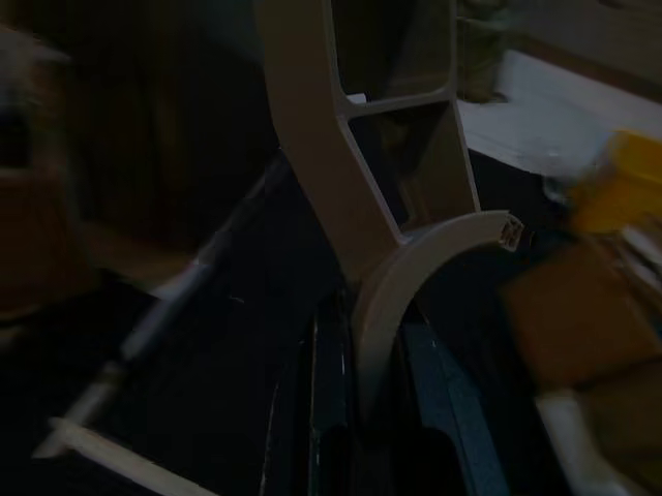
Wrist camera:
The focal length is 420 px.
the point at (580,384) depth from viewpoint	28.8 in
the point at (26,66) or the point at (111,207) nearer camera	The point at (26,66)
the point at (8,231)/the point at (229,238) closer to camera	The point at (8,231)
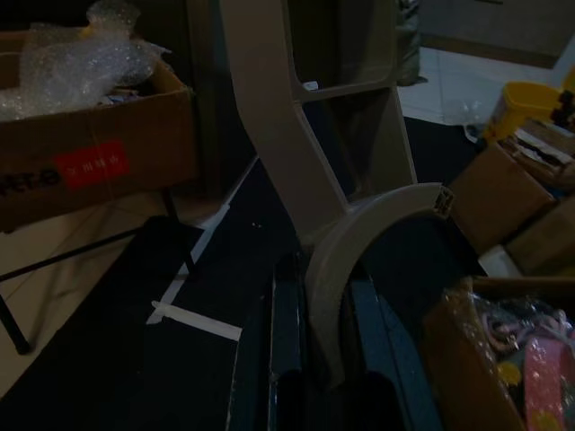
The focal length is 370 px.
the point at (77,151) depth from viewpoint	20.9 in
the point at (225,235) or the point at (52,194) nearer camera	The point at (52,194)
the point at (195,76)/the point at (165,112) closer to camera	The point at (165,112)
